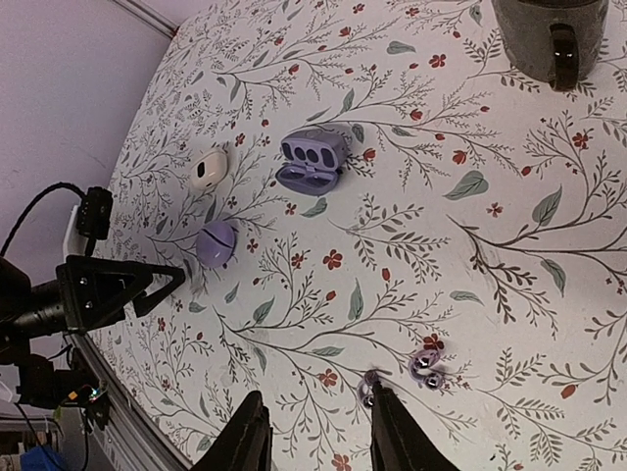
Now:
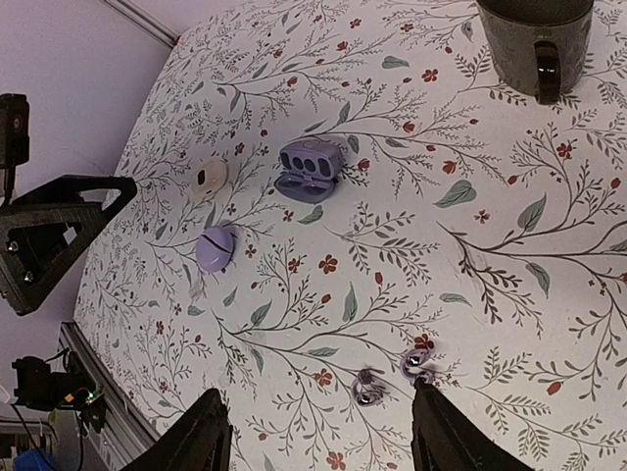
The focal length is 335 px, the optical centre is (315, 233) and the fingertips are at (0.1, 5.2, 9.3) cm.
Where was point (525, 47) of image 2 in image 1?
[540, 30]
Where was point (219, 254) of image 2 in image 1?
[221, 249]
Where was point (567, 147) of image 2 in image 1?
[583, 137]
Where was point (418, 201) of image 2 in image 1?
[427, 193]
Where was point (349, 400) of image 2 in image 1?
[355, 402]
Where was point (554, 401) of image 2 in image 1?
[567, 405]
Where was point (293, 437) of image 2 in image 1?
[297, 438]
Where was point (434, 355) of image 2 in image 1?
[444, 356]
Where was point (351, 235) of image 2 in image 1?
[356, 229]
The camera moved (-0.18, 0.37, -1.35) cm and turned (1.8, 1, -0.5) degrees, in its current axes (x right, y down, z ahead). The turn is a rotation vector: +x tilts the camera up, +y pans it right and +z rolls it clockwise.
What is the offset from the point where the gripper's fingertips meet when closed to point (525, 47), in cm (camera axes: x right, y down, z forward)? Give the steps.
Same point in image 1: (540, 30)
Lens distortion: too large to triangulate
Depth: about 16.9 cm
Right of the camera: about 14.1 cm
Down from the camera: about -12.4 cm
From the fingertips = (right, down, depth) - fingertips = (14.1, -12.4, 16.9) - (0.1, 5.2, 9.3) = (14.0, -17.6, 7.6) cm
Between the fingers? no
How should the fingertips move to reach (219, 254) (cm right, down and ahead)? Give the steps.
Same point in image 1: (221, 249)
Lens distortion: small
Corrected for the turn = (221, 249) rotated by (-1.8, -1, 0.5) degrees = (214, 259)
Disparity in x = 214 - 219 = -5 px, too small to triangulate
Depth: about 33.6 cm
Right of the camera: about -9.8 cm
Down from the camera: about 2.2 cm
From the fingertips = (right, down, depth) - fingertips = (-9.8, 2.2, 33.6) - (0.1, 5.2, 9.3) = (-9.9, -3.0, 24.3) cm
Between the fingers? no
